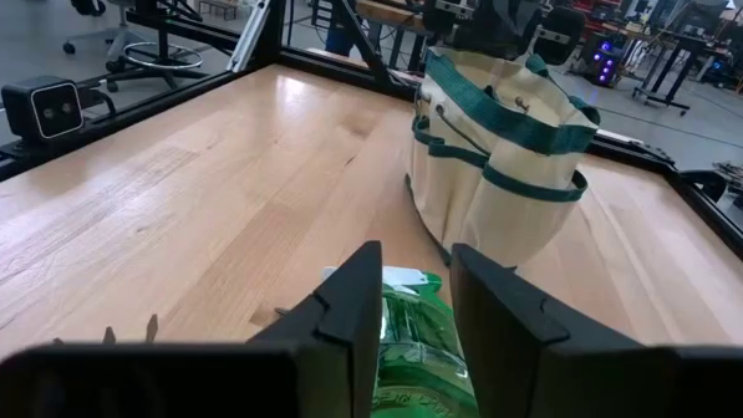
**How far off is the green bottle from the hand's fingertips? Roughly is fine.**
Around 11 centimetres to the green bottle.

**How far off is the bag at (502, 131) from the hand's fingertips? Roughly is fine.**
Around 19 centimetres to the bag.

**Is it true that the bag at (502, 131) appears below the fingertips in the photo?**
No.

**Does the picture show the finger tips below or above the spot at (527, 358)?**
The finger tips appear above the spot at (527, 358) in the picture.

